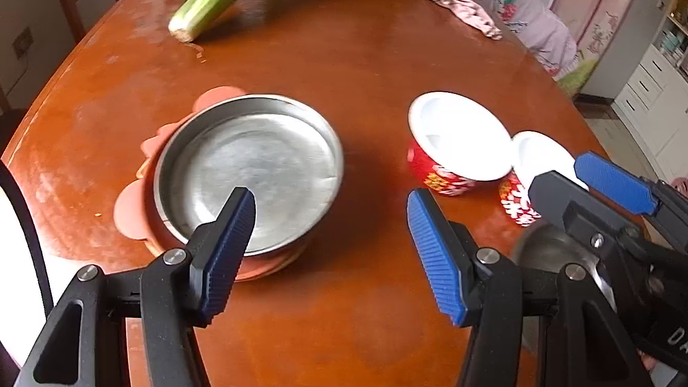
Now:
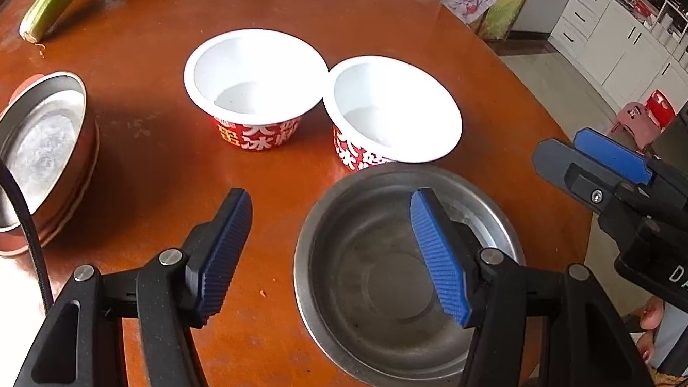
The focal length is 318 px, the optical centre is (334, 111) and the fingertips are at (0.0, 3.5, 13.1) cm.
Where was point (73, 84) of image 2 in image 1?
[286, 109]
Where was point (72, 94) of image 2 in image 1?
[284, 119]
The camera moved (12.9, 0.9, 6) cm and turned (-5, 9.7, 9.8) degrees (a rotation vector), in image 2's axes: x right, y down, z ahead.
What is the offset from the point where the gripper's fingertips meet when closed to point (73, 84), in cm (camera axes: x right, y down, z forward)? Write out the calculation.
In image 1: (286, 109)
Lens distortion: too large to triangulate
Depth by eye ≈ 18.4 cm
Right of the camera ≈ -20.2 cm
Down from the camera ≈ -2.1 cm
Offset = (right, down, depth) − fingertips = (-20.2, -2.1, 18.4) − (0.0, 3.5, 13.1) = (-20.2, -5.6, 5.3) cm
Between the fingers? no
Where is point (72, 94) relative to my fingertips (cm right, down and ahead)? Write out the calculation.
In image 1: (284, 119)
Lens distortion: too large to triangulate
Depth by eye ≈ 18.8 cm
Right of the camera ≈ -20.7 cm
Down from the camera ≈ -1.4 cm
Offset = (right, down, depth) − fingertips = (-20.7, -1.4, 18.8) − (0.0, 3.5, 13.1) = (-20.7, -4.9, 5.7) cm
Between the fingers? no
